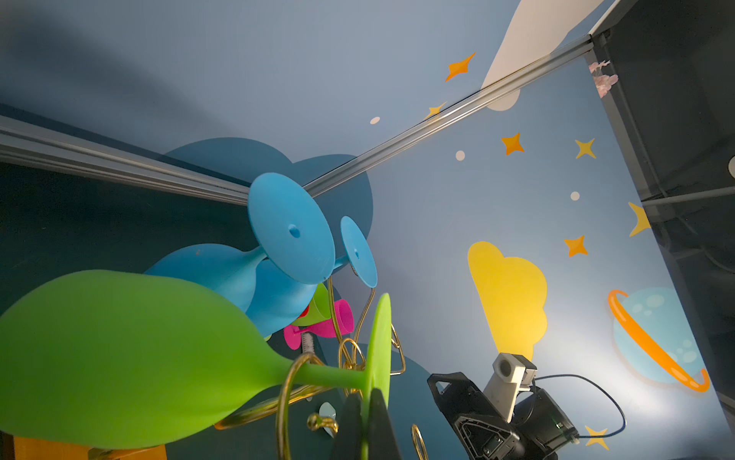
Of the two, the spot at pixel (251, 215) and the spot at pixel (655, 294), which is closest to the camera?
Answer:
The spot at pixel (251, 215) is nearer.
Of the two, the spot at pixel (462, 275) and the spot at pixel (114, 63), which is closest to the camera?
Answer:
The spot at pixel (114, 63) is nearer.
Of the two, the spot at pixel (527, 445) and the spot at pixel (598, 239), which is closest to the camera?
Answer:
The spot at pixel (527, 445) is nearer.
Give me the range from the camera to the spot at pixel (567, 89). Round it.
Answer:
0.65m or so.
what's the real distance the spot at pixel (462, 275) to the spot at pixel (114, 63)
Round it.
Answer:
It's about 0.77m.
